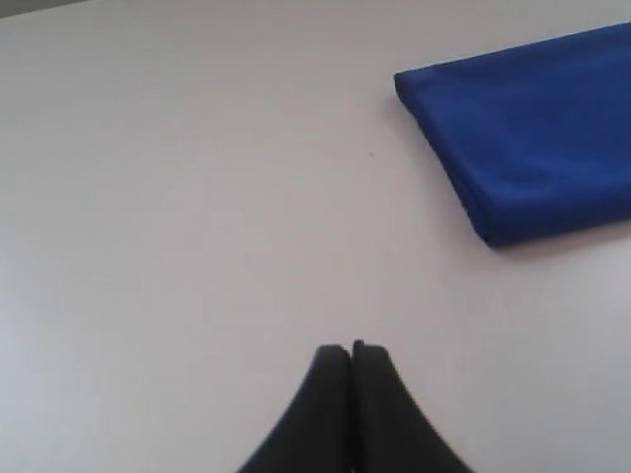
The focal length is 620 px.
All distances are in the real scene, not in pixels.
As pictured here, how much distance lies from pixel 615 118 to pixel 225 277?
0.908 ft

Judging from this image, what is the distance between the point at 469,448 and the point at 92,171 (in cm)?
32.5

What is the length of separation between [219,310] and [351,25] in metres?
0.340

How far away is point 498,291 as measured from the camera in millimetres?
341

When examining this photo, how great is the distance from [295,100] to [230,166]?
9.0 cm

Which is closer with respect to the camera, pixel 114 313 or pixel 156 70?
pixel 114 313

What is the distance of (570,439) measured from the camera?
0.277 metres

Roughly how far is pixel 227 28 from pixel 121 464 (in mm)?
435

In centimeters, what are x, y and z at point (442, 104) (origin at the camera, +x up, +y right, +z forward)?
(9.5, 9.2, 44.5)

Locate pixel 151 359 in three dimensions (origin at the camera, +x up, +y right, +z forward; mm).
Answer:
(-65, -86, 335)

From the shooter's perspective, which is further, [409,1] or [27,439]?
[409,1]

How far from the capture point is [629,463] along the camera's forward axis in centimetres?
26.7

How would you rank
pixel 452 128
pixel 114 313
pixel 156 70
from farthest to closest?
pixel 156 70
pixel 452 128
pixel 114 313

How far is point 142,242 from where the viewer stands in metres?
0.401

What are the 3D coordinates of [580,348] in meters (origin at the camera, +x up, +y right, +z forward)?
(-0.056, 0.133, 0.310)

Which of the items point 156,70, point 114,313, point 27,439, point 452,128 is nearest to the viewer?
point 27,439

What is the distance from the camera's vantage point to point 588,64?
1.517 ft

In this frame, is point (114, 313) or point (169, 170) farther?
point (169, 170)

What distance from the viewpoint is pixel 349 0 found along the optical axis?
61.7 centimetres

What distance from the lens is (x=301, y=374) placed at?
318 millimetres

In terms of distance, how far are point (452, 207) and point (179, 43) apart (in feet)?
1.099

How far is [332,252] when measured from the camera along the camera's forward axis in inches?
14.83

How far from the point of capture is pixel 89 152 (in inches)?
18.86
